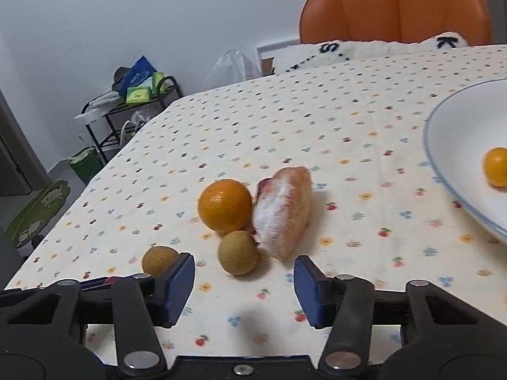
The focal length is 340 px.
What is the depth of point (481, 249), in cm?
16.1
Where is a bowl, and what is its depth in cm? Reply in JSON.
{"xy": [463, 118], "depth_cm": 22.4}
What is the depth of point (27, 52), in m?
2.066
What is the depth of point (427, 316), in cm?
6.9
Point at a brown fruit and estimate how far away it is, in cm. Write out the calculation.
Position in the image: (239, 253)
Edge pixels: (228, 233), (248, 274)
Size in the image = sqrt((248 - 228)**2 + (274 - 233)**2) = 46 px
True size ~ 2.8 cm
Depth = focal length * true size / size in the image = 340 * 2.8 / 46 = 20.7 cm
